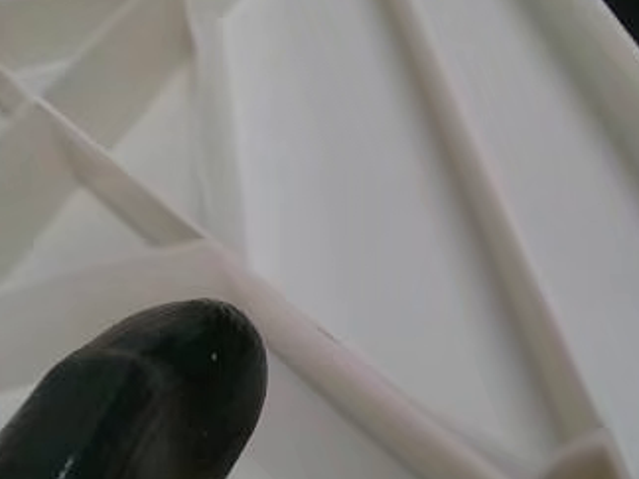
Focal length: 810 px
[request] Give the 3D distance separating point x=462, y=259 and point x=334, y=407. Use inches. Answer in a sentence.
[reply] In the real scene, point x=462, y=259 and point x=334, y=407 are separated by 1.6 in, point to point.
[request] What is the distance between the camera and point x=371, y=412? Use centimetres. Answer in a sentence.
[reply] Point x=371, y=412 sits 13.6 cm from the camera.
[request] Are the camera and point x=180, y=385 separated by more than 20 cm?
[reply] no
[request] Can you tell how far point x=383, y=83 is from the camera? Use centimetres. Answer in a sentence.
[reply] Measured from the camera, point x=383, y=83 is 20.5 cm away.
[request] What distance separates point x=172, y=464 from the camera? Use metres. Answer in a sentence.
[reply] Seen from the camera, point x=172, y=464 lies at a depth of 0.077 m.
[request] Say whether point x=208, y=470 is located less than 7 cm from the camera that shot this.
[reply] no
